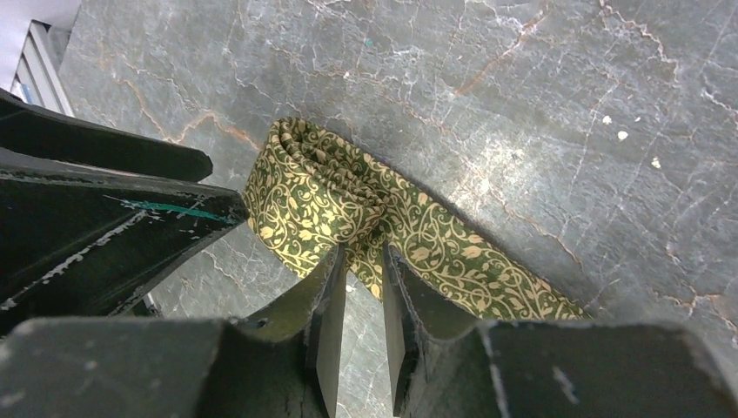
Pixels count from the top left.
Relative to the camera, is the spot at pixel column 322, row 110 farther off than the small flat roll at column 300, row 187?
yes
Can you tell how far the spot at pixel column 435, row 262 is from the camera, in centimetres? Tell me briefly.
Roughly 15.3 cm from the viewpoint.
Depth reading at the spot at pixel column 102, row 250, in centimetres? Tell me briefly.
Looks like 11.9 cm.
Give the depth of the spot at pixel column 526, row 228 relative to the camera. Measure in centimetres. Tell me briefly.
That's 14.5 cm.
Along the viewing direction, how far away is the spot at pixel column 716, row 19, in centimetres? Tell me briefly.
It's roughly 11.4 cm from the lens.
